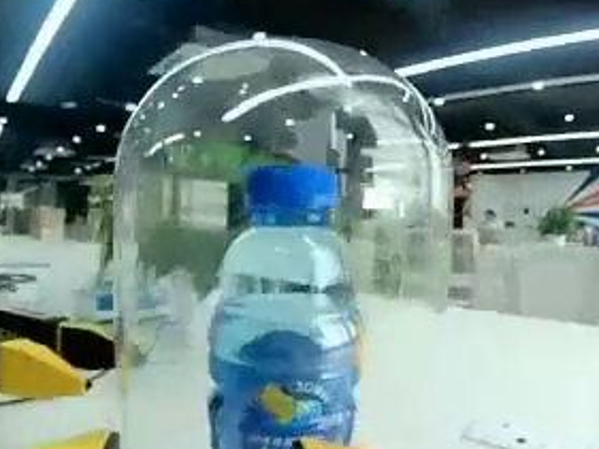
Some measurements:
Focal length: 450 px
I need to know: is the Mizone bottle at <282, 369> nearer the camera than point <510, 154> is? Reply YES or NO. YES.
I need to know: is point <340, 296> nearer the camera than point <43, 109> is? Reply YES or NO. YES.
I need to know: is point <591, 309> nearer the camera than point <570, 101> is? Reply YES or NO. YES.
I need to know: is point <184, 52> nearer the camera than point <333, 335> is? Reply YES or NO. NO.
